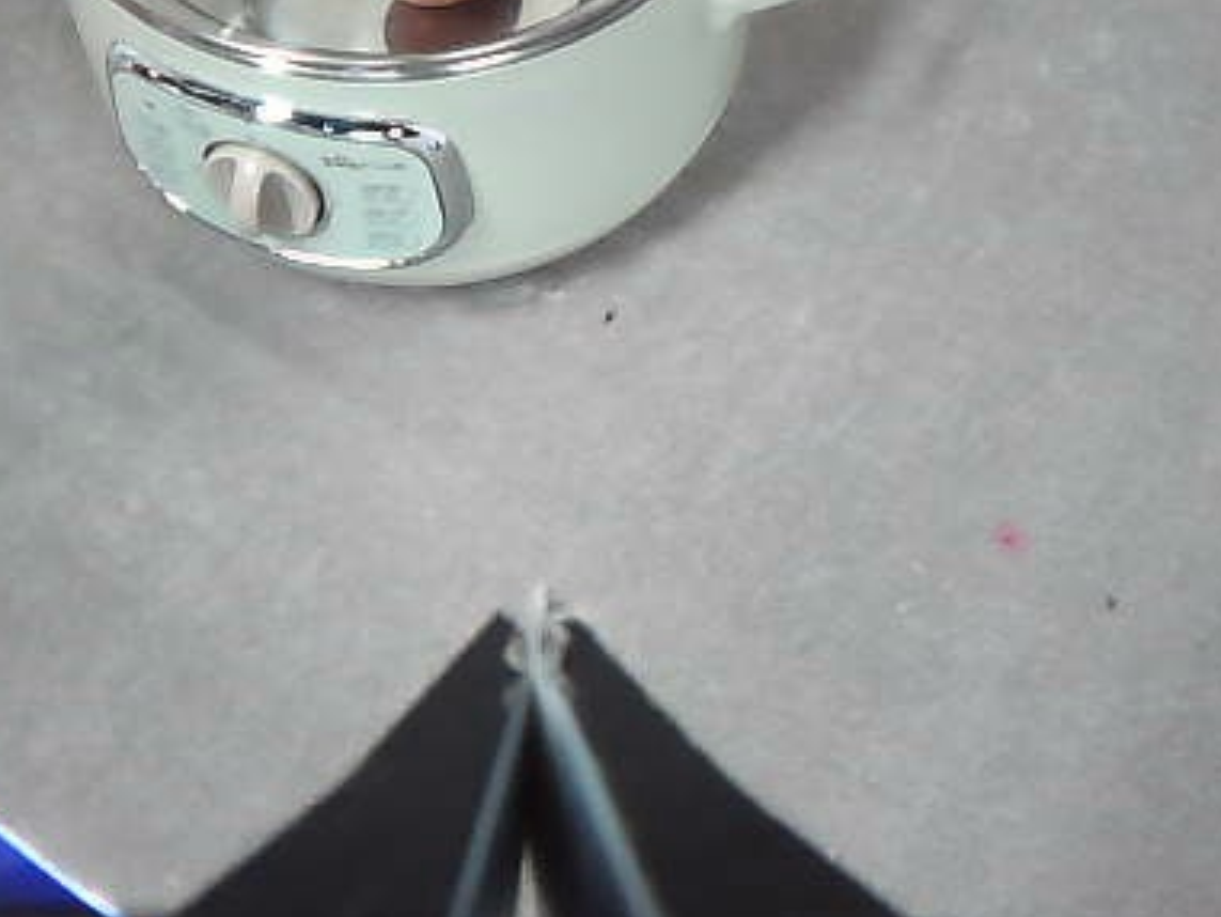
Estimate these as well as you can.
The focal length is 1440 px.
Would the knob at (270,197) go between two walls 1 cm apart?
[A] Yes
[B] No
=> B
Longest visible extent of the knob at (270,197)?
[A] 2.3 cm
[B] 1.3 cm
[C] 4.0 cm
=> C
